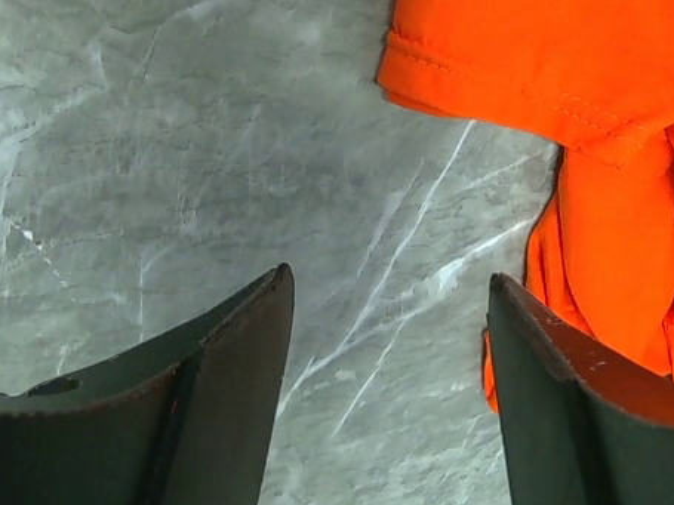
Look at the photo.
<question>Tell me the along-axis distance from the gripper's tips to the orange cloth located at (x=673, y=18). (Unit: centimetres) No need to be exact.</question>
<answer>Approx. 9 cm</answer>
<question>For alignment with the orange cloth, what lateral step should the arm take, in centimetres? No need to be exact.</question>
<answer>Right: 9 cm</answer>
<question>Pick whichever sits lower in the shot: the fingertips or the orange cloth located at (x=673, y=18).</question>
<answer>The fingertips</answer>
